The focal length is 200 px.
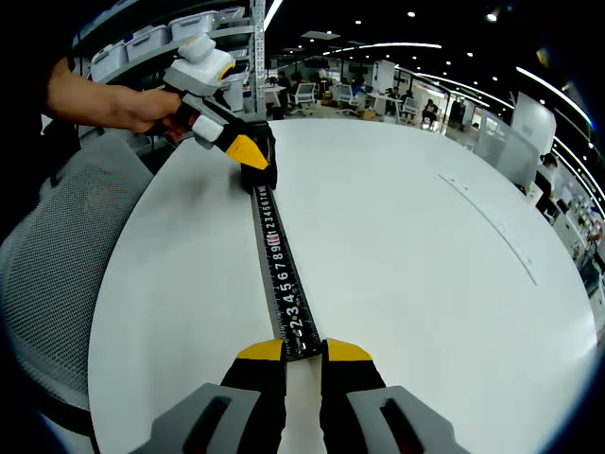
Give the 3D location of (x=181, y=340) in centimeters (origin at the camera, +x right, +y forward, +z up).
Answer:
(-9.5, 12.0, -7.6)

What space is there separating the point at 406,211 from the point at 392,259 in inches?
3.43

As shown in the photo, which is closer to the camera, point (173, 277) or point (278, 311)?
point (278, 311)

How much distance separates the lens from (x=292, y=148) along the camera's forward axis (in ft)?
1.191

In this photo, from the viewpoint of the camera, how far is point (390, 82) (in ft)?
12.152

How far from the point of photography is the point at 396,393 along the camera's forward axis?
48 millimetres

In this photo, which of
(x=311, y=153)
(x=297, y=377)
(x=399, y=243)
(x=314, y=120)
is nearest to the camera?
(x=297, y=377)

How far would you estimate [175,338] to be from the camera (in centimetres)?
12.0

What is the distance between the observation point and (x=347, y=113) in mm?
3900

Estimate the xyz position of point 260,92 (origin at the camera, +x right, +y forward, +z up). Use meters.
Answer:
(-0.251, 0.869, 0.833)

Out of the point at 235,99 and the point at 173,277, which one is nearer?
the point at 173,277

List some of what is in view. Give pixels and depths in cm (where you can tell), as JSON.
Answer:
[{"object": "case", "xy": [260, 178], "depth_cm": 24.1}, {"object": "blade", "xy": [279, 266], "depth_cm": 15.7}, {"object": "grey mesh chair", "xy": [66, 285]}]

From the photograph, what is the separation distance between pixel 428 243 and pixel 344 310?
127mm

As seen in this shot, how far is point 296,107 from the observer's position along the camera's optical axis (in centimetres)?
379.6

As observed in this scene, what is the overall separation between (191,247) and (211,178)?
0.159m

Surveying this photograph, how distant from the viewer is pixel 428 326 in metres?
0.130

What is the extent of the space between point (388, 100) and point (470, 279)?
206.20 inches

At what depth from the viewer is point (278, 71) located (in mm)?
3727
